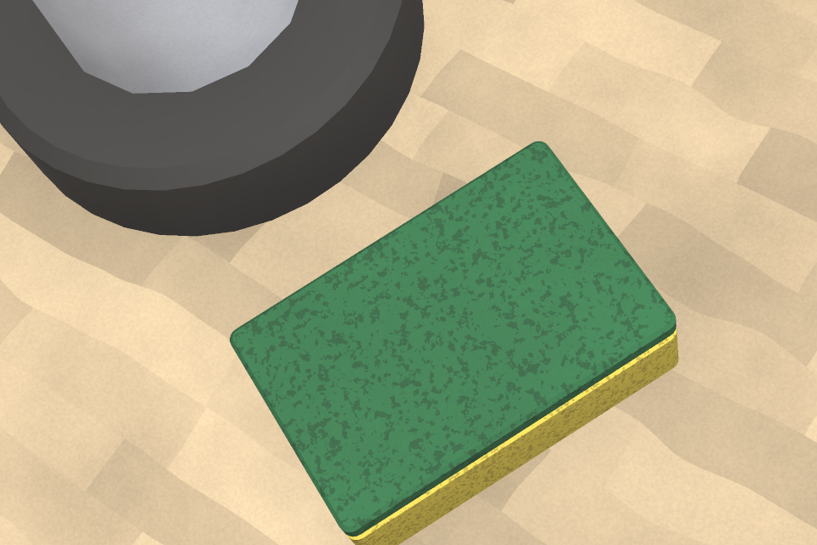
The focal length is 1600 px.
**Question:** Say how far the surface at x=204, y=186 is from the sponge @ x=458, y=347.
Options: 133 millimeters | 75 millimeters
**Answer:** 75 millimeters

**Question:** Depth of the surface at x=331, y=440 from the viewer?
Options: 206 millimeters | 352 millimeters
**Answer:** 352 millimeters

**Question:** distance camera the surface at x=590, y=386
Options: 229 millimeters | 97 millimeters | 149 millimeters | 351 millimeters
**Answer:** 351 millimeters

